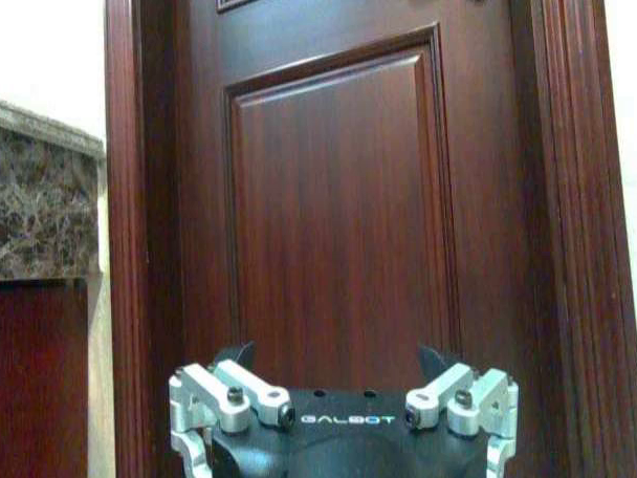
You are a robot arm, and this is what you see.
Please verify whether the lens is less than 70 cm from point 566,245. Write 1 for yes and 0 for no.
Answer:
1
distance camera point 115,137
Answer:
68.3 cm
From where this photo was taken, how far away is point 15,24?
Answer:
81.4 cm
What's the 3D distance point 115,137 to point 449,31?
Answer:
66.1 cm
